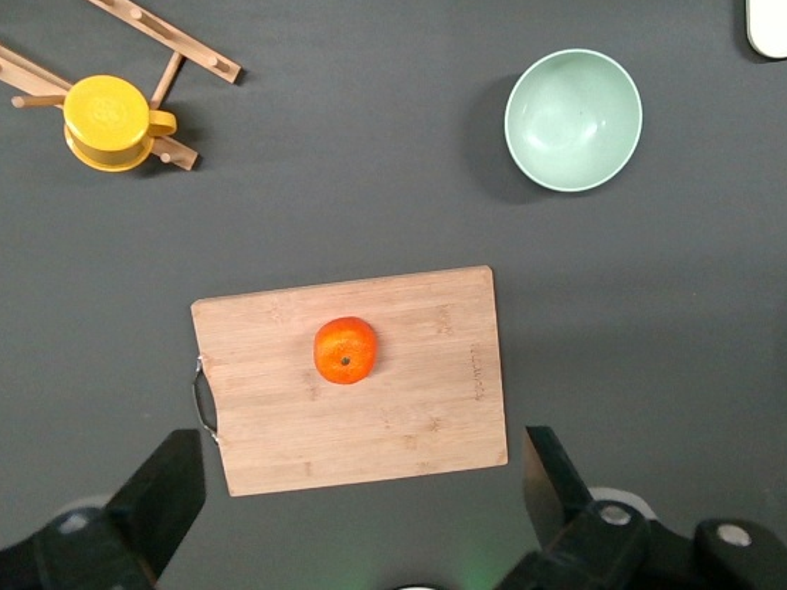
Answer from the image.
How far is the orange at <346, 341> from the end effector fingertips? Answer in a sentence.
The orange at <346, 341> lies roughly 39.3 centimetres from the fingertips.
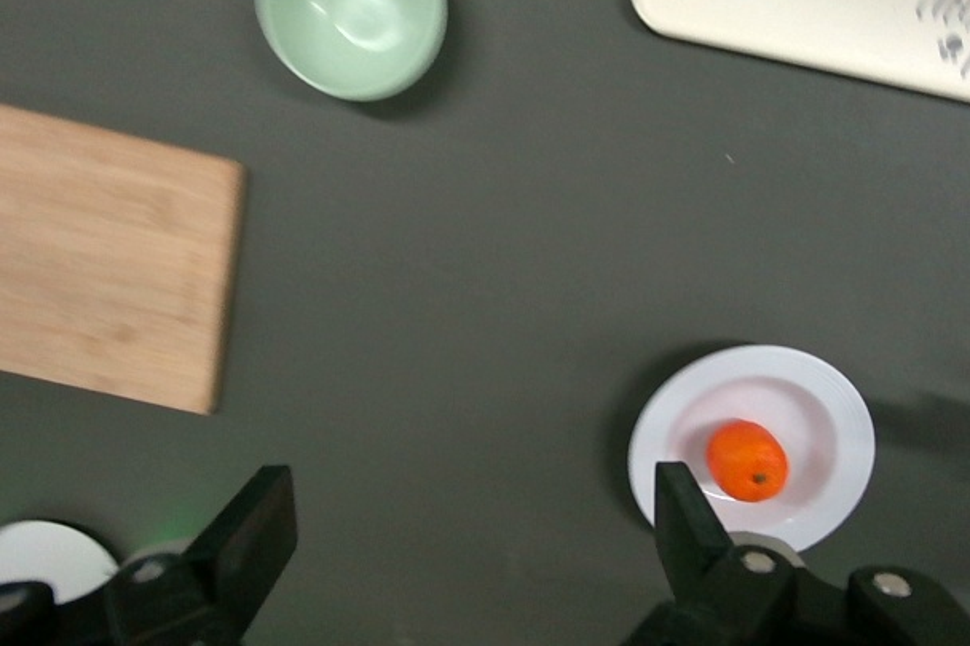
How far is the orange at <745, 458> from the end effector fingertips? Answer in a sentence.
The orange at <745, 458> lies roughly 43.4 centimetres from the fingertips.
